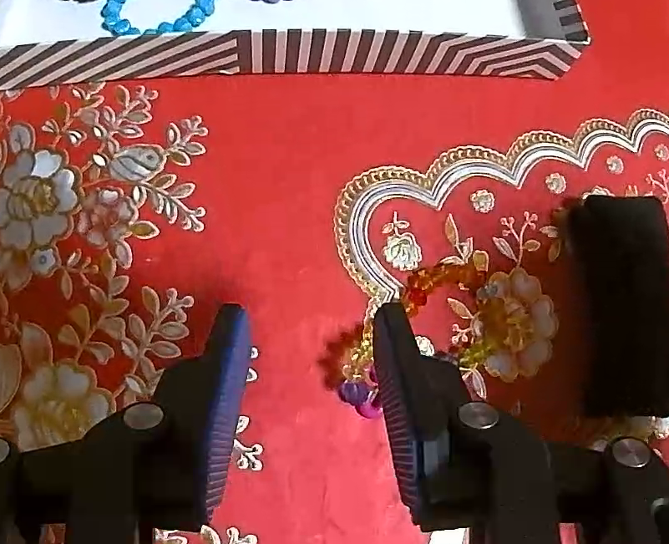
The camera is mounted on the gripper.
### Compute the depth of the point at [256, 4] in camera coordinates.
247 millimeters

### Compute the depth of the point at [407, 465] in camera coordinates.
86 millimeters

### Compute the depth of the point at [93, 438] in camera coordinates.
75 millimeters

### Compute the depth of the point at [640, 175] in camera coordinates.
253 millimeters

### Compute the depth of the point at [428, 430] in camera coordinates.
83 millimeters

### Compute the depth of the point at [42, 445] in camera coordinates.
186 millimeters

